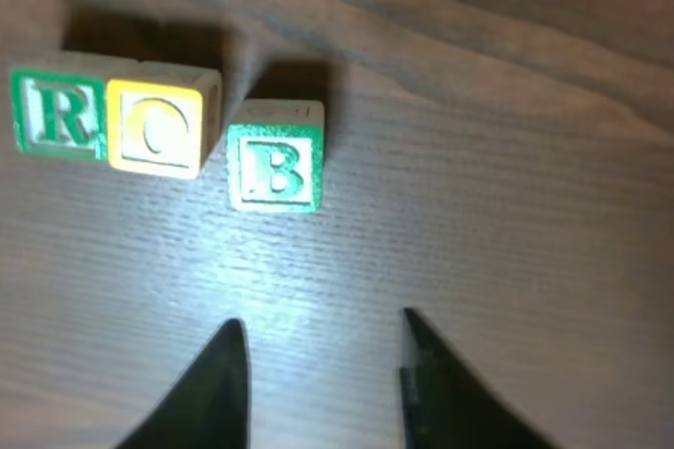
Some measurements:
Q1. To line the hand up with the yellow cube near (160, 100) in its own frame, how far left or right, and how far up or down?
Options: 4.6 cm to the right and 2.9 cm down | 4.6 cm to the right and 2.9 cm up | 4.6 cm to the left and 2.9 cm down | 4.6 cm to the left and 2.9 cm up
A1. 4.6 cm to the left and 2.9 cm up

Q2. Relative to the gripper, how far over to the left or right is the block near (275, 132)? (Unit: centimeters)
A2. 1.1 cm to the left

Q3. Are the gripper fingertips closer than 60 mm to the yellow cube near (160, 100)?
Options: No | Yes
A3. No

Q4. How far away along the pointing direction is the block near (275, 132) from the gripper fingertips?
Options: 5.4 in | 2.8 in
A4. 2.8 in

